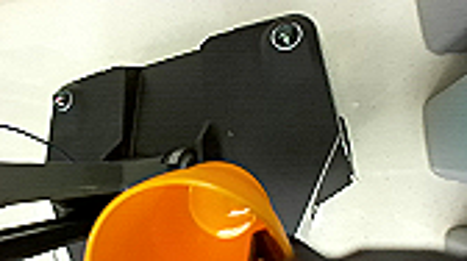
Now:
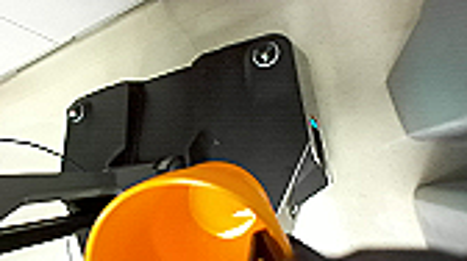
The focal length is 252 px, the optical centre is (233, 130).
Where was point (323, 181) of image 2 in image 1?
[347, 178]
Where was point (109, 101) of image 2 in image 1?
[102, 89]
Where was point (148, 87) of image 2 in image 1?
[148, 73]
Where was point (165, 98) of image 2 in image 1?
[167, 86]
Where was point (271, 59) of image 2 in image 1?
[292, 42]
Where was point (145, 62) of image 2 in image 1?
[141, 49]
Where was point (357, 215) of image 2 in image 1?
[372, 215]
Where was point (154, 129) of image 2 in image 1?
[155, 119]
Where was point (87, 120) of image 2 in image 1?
[77, 109]
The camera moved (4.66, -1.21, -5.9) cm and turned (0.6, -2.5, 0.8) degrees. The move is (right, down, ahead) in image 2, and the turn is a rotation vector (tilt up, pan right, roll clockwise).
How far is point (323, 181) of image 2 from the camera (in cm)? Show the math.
Match in image 1: (347, 178)
Lens distortion: small
With the camera's turn undone = (347, 178) rotated by (-0.6, 2.5, -0.8) degrees = (361, 180)
Shift in x = 361 - 323 = 38 px
Pixels from centre = 361 - 233 = 128 px
Depth = (focal length × move right - pixels from centre × move ahead) / shift = (252 × 4.66 - 128 × (-5.9)) / 38 = (1174.32 - (-755.2)) / 38 = 1929.52 / 38 = 50.8 cm
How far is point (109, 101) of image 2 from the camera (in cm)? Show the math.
Match in image 1: (102, 89)
Lens distortion: small
With the camera's turn undone = (102, 89) rotated by (-0.6, 2.5, -0.8) degrees = (115, 94)
Shift in y = 94 - 101 = -7 px, too small to triangulate
Estimated depth ≈ 66.1 cm
